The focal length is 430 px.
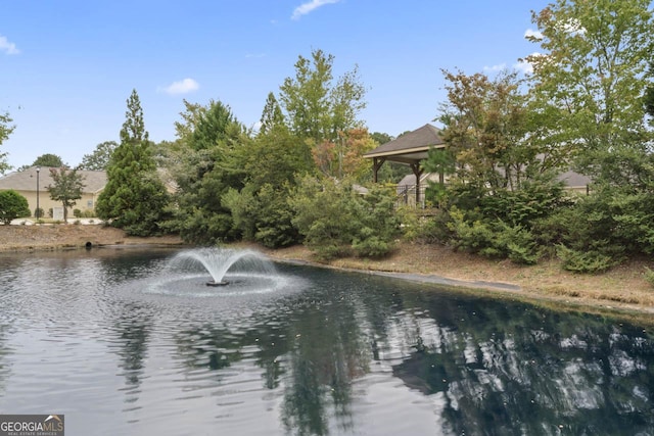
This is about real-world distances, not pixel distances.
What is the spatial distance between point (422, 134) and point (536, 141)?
5.81m

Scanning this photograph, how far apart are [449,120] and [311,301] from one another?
32.0 ft

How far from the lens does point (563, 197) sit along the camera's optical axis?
15328 millimetres

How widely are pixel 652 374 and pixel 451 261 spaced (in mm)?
10148

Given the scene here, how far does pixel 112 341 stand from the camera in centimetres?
748

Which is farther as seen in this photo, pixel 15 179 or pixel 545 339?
pixel 15 179

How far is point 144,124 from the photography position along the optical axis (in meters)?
31.2

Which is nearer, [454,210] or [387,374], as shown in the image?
[387,374]

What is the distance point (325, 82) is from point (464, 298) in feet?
54.3

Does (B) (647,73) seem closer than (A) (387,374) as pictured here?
No

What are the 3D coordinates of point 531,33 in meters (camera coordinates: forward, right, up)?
(16.62, 7.89, 7.12)

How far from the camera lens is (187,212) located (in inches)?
1096

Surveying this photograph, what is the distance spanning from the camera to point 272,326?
8.66m

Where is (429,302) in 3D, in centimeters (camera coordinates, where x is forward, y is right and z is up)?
(1109, 264, -218)

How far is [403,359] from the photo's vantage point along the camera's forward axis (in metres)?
6.73

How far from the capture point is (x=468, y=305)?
35.1ft

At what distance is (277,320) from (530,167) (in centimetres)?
1185

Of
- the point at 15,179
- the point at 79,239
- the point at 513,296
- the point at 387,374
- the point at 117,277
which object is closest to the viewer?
the point at 387,374

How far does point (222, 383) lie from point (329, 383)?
1.41m

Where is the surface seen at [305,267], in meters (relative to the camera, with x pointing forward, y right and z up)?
(18.27, -0.93, -2.08)

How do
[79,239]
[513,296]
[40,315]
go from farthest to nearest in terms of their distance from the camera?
[79,239]
[513,296]
[40,315]

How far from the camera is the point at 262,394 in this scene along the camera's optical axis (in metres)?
5.30

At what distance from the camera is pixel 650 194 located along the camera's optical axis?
1211 cm
